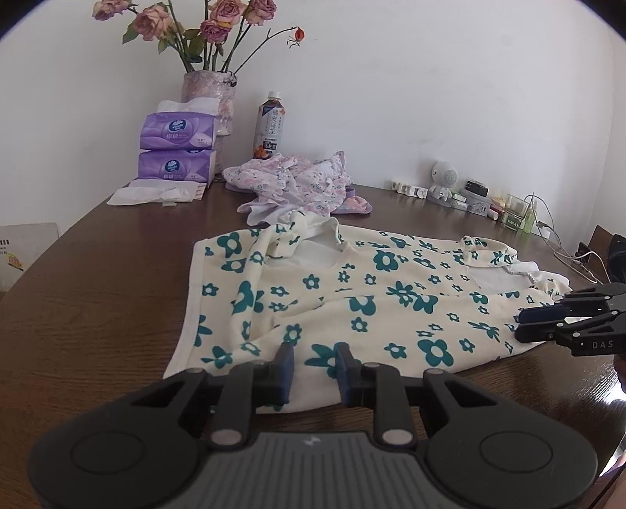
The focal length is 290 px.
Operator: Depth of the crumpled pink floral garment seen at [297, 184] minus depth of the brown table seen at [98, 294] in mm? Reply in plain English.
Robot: Subtracting the depth of the brown table seen at [98, 294] from that of the crumpled pink floral garment seen at [297, 184] gives 337 mm.
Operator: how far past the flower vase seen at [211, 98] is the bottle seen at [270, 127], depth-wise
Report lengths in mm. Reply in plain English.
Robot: With the flower vase seen at [211, 98] set to zero depth, the bottle seen at [270, 127] sits at 149 mm.
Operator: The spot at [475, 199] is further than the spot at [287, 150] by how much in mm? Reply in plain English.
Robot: The spot at [475, 199] sits deeper in the scene than the spot at [287, 150], by 116 mm.
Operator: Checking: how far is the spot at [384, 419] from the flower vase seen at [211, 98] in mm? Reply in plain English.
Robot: Taking depth into account, the spot at [384, 419] and the flower vase seen at [211, 98] are 583 mm apart.
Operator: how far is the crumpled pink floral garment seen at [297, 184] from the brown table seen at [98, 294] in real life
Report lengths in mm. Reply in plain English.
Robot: The real-world distance between the brown table seen at [98, 294] and the crumpled pink floral garment seen at [297, 184] is approximately 417 mm.
